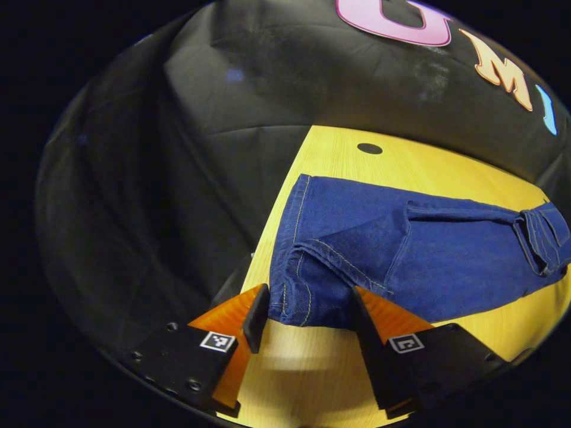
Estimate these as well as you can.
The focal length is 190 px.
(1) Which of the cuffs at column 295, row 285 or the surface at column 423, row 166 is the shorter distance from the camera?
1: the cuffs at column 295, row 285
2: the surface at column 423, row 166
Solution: 1
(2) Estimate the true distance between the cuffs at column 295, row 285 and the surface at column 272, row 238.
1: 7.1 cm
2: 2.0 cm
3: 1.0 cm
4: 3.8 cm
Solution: 1
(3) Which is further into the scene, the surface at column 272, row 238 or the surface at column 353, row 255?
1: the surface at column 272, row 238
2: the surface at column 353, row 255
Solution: 1
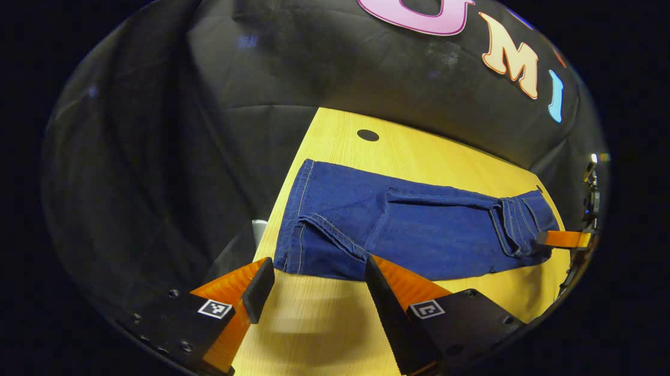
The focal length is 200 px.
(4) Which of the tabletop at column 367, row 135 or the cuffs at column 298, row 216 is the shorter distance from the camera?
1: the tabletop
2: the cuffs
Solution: 2
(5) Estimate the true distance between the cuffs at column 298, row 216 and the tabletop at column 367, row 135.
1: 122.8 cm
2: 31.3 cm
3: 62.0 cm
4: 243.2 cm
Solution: 2
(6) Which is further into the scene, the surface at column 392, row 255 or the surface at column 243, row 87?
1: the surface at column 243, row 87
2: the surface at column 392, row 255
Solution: 1
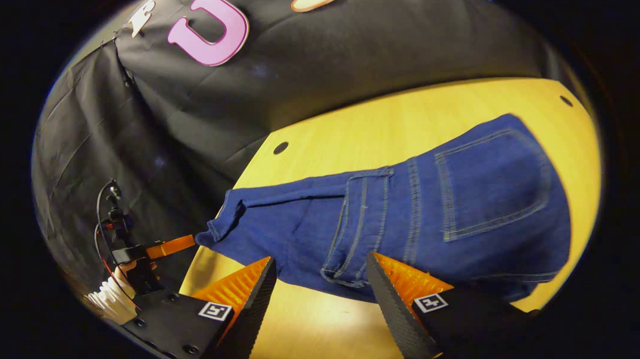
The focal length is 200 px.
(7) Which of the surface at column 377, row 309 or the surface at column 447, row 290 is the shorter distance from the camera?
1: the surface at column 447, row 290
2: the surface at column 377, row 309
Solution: 1
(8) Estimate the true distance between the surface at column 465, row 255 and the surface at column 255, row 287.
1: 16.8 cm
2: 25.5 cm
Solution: 1
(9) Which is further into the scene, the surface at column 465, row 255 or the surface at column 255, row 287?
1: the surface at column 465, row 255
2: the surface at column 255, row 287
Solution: 1
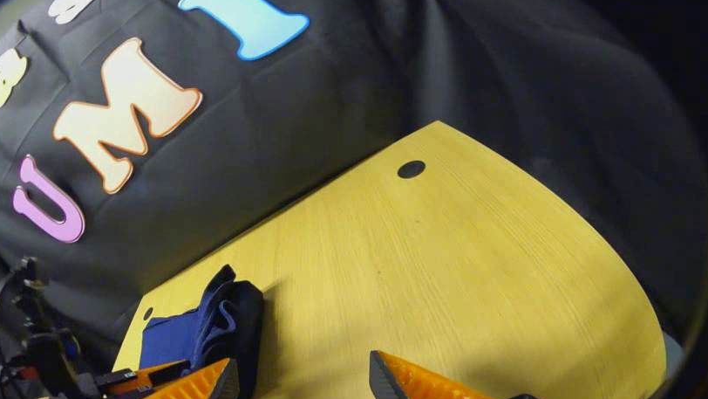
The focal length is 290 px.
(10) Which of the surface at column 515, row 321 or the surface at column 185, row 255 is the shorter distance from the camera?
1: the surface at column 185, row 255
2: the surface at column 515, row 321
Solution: 2
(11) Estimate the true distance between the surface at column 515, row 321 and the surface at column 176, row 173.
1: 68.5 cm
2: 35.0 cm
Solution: 1
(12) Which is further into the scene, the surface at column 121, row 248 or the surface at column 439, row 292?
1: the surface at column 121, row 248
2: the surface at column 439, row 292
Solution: 1
